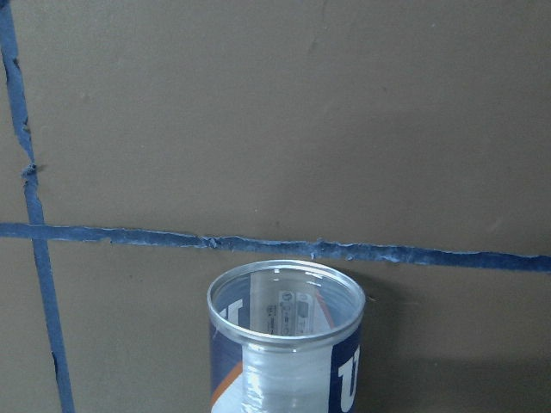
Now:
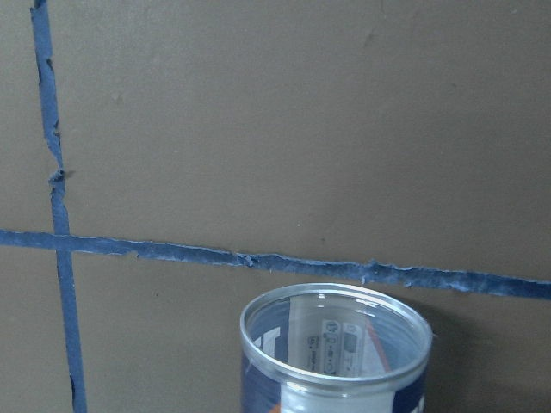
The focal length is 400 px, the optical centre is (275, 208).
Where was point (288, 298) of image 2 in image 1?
[249, 274]
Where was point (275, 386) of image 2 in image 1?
[237, 347]
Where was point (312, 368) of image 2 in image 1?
[272, 332]
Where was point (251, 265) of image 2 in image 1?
[215, 246]
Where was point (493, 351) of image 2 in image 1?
[420, 310]
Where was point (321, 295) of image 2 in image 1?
[276, 270]
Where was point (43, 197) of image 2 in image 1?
[16, 189]
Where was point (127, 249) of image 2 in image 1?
[101, 236]
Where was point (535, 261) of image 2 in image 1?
[452, 235]
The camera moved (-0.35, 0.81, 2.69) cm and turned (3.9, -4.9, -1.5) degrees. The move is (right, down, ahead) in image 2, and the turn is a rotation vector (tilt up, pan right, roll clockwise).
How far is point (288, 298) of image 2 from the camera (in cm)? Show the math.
Same point in image 1: (249, 274)
Lens distortion: small
With the camera's turn undone = (249, 274) rotated by (-3.9, 4.9, 1.5) degrees = (281, 302)
Disparity in x = 281 - 288 = -7 px, too small to triangulate
Depth: about 19.4 cm
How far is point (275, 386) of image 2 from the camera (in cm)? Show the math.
Same point in image 1: (237, 347)
Lens distortion: small
With the camera's turn undone = (237, 347) rotated by (-3.9, 4.9, 1.5) degrees = (267, 377)
Disparity in y = 377 - 386 = -9 px, too small to triangulate
Depth: about 14.2 cm
